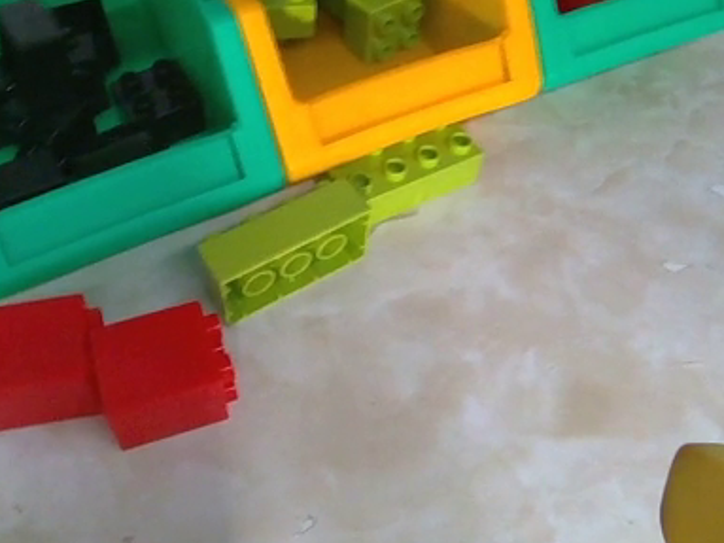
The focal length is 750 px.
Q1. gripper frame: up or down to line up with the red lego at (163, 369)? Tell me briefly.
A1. Move down.

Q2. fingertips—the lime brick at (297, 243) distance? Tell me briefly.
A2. 17.5 cm, roughly.

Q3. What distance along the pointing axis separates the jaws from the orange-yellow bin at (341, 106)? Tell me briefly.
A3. The orange-yellow bin is 20.8 cm ahead.

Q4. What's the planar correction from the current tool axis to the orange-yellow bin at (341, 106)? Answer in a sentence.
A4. It's 1.8 cm right and 2.0 cm down in the gripper's frame.

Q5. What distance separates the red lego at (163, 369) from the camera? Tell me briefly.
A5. 23.8 cm or so.

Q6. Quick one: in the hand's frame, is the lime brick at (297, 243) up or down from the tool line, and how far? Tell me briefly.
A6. You'd move 5.7 cm down.

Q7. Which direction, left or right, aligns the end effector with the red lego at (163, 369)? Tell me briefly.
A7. It's left for the red lego at (163, 369).

